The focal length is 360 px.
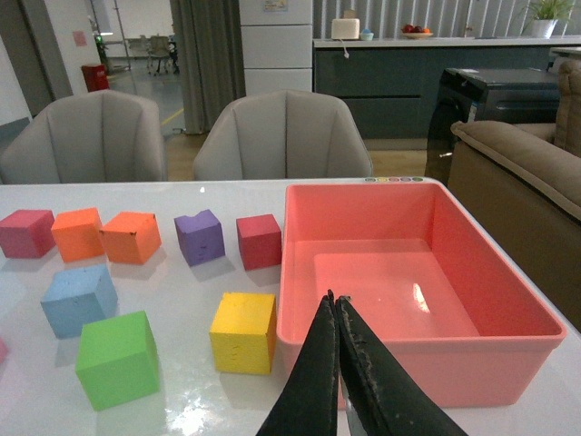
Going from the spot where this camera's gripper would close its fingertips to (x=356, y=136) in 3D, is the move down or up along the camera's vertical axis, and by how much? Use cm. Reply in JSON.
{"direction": "up", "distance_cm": 25.6}

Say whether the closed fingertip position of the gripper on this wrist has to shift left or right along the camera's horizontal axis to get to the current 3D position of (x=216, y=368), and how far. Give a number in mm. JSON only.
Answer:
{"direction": "left", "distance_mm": 90}

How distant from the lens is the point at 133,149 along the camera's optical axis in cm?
103.3

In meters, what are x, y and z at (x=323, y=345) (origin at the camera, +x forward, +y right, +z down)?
(0.077, 0.007, 0.026)

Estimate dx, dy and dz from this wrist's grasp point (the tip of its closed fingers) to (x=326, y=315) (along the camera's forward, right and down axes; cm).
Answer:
(-1.3, 0.1, 0.0)

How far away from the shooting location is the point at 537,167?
115.2 cm

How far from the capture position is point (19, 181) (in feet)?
3.359

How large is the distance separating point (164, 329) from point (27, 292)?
0.236m

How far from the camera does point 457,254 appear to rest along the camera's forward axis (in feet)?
1.628

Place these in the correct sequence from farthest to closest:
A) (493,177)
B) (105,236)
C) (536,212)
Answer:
(493,177)
(536,212)
(105,236)

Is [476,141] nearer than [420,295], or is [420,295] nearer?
[420,295]

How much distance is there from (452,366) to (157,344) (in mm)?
325

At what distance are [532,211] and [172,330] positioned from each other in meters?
1.183

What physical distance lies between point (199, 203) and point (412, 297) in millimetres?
477

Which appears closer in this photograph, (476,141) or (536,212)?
(536,212)

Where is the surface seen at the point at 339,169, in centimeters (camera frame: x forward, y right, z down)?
(101.0, 13.4, -14.8)

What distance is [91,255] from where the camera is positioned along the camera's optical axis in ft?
1.949

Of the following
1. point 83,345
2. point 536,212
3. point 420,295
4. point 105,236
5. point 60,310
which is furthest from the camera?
point 536,212

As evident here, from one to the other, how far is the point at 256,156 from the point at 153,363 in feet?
2.506

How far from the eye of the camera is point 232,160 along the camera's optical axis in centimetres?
103.0

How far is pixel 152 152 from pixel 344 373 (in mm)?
1026

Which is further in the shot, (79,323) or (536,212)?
(536,212)

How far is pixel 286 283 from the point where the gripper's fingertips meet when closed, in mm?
290

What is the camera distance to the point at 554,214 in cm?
106.5

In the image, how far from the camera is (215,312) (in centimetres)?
48.1

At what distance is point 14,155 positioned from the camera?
1004 millimetres

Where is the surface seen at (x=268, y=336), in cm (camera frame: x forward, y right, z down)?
(36.9, -2.3, 11.7)
